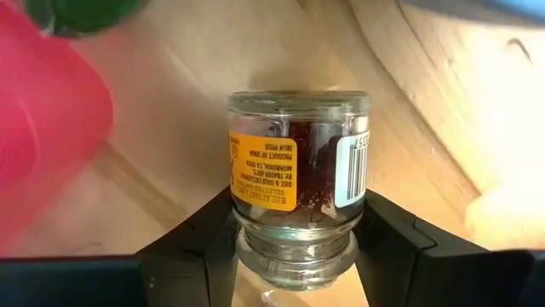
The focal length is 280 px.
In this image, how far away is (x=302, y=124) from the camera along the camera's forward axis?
68 millimetres

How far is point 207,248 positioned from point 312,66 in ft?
0.232

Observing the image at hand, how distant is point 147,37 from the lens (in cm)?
9.8

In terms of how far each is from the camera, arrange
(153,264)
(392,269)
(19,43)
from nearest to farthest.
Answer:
(153,264)
(392,269)
(19,43)

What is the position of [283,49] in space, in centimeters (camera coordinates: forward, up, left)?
(9.8, 3.6, -0.5)

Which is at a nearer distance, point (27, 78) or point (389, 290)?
point (389, 290)

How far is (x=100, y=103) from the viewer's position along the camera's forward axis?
4.09 inches

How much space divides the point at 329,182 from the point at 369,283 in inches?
1.41

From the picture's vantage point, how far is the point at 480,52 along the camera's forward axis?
0.097m

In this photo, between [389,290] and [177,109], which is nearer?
[389,290]

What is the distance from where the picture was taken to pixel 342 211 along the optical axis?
0.074 m

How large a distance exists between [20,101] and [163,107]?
0.055 meters

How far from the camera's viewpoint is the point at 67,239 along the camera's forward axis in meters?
0.124

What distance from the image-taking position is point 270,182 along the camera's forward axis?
0.073 m

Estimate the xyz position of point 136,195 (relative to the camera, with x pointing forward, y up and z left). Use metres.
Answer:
(0.117, -0.019, 0.057)

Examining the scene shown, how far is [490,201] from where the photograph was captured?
0.113m

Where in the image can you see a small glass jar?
(297, 196)

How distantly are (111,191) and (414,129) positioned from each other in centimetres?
12.5
